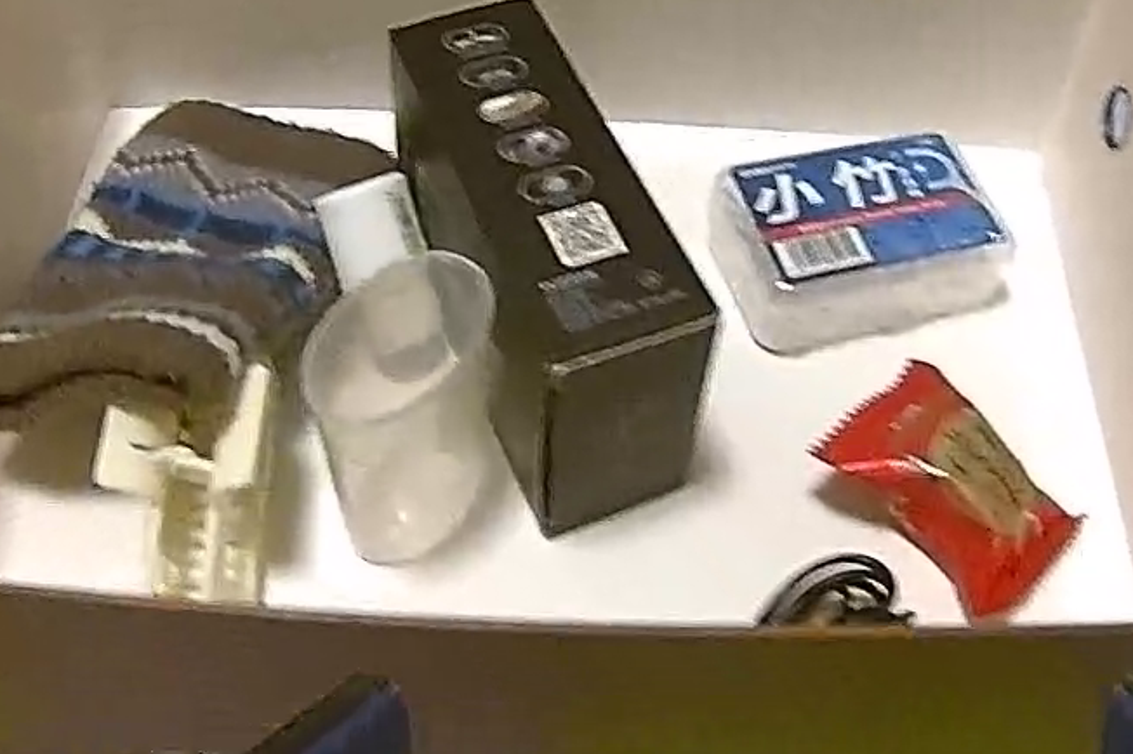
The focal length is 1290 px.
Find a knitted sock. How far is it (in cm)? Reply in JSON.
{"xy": [167, 287], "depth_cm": 31.0}
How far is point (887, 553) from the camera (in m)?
0.358
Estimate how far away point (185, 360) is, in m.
0.288
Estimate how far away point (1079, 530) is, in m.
0.369
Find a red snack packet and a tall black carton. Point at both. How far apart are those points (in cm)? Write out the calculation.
Red snack packet: pixel (949, 487), depth ≈ 34.2 cm
Tall black carton: pixel (558, 270), depth ≈ 29.8 cm
Difference across the image ≈ 11.2 cm
Depth difference = 34.2 - 29.8 = 4.4 cm
Straight-line distance = √(difference across the image² + depth difference²) = √(11.2² + 4.4²) = 12.0 cm
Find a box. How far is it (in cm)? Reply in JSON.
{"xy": [515, 704], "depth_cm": 23.1}
